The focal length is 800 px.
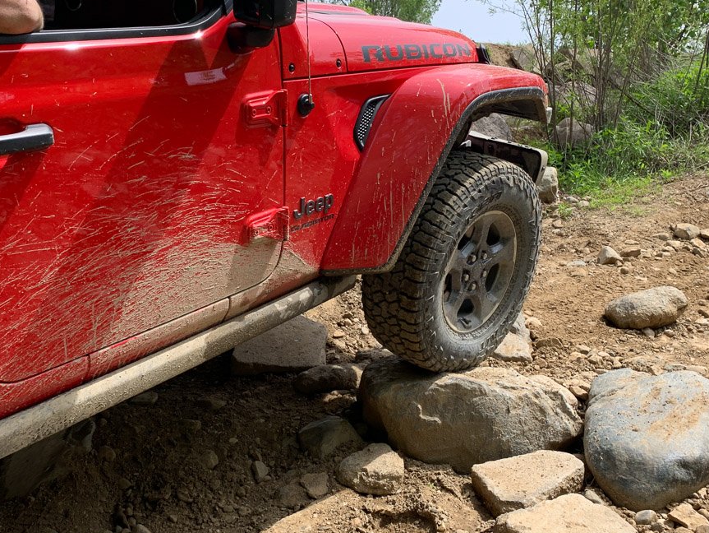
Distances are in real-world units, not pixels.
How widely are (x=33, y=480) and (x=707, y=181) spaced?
17.4 feet

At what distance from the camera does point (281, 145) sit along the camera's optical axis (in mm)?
2315

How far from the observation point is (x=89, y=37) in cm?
181

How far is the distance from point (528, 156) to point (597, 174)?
3.47 metres

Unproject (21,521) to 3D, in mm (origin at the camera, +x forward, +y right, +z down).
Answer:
(2617, -1090, 832)

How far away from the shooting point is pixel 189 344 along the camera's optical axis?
227cm

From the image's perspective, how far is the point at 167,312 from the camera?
2.16 m

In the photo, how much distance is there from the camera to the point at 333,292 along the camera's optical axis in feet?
9.04

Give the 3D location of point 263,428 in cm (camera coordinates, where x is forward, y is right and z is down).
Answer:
(315, -36, 63)

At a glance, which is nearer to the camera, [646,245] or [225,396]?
[225,396]

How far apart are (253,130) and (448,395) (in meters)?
1.31

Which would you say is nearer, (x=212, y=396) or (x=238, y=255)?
(x=238, y=255)

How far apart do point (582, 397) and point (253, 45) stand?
201cm

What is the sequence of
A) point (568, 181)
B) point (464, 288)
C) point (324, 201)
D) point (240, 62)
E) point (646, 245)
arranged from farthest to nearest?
1. point (568, 181)
2. point (646, 245)
3. point (464, 288)
4. point (324, 201)
5. point (240, 62)

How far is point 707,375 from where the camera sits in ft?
11.0

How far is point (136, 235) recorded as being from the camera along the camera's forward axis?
198cm

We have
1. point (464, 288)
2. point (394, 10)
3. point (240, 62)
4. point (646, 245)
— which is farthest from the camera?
point (394, 10)

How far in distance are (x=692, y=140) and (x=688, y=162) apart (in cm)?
49

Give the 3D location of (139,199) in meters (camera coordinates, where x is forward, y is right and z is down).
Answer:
(1.95, -0.53, -0.16)

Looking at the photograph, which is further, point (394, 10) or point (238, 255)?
point (394, 10)

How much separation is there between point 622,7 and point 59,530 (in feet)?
20.6

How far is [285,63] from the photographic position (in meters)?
2.27

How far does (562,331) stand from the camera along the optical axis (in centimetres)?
401
